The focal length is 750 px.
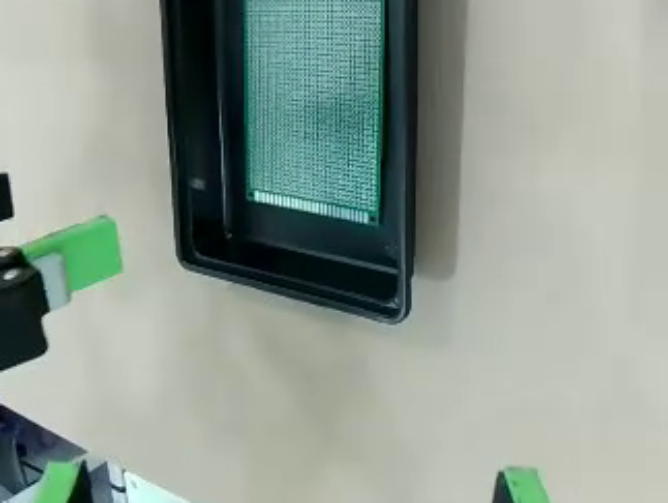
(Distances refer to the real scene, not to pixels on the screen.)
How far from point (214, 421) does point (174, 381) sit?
37mm

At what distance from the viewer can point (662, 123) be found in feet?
0.87

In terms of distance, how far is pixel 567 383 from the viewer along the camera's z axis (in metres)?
0.32

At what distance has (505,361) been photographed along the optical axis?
0.33 meters

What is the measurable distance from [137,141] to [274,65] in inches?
4.44

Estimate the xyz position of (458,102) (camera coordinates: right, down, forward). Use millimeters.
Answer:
(53, -64, 310)

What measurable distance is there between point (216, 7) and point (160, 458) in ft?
1.01

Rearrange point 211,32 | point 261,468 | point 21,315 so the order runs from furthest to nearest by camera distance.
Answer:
1. point 261,468
2. point 211,32
3. point 21,315

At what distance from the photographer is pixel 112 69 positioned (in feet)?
1.37

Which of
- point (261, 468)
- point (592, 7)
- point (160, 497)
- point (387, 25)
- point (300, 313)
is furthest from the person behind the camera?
point (160, 497)

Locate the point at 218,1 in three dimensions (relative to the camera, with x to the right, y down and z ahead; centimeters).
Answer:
(-5.8, -12.8, 36.1)

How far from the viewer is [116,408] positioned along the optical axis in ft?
1.67

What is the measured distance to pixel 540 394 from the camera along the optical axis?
32.4 centimetres

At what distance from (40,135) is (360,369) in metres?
0.27

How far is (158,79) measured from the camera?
0.40 m

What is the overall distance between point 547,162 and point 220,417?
10.22 inches

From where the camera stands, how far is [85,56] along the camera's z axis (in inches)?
16.91

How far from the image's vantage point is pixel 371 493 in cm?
39.6

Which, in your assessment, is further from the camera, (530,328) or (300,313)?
(300,313)

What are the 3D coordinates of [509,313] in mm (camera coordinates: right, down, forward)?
(78, 27, 323)

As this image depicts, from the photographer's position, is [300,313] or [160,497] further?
[160,497]

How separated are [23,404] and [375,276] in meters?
0.39

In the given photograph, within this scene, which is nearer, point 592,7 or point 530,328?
point 592,7
